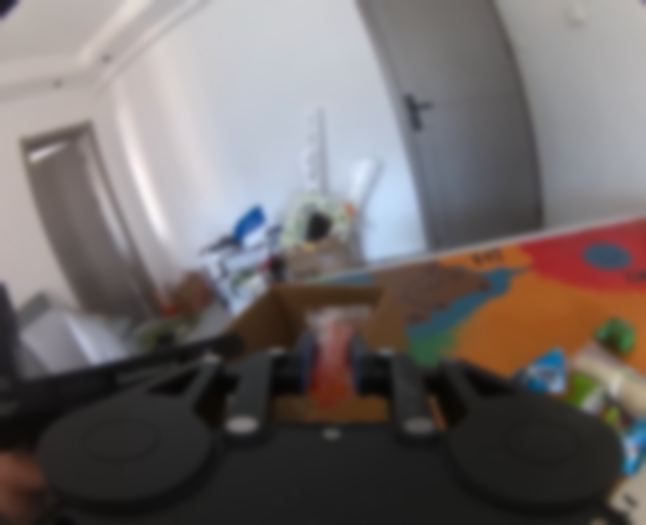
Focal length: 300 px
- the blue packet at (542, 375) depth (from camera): 0.20 metres
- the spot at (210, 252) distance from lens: 2.09 metres
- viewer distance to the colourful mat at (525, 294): 0.35 metres
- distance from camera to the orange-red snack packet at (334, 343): 0.14 metres
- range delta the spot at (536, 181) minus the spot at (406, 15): 0.28 metres
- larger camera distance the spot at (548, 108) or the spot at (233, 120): the spot at (233, 120)
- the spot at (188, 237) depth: 2.36 metres
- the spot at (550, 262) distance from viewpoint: 0.38 metres
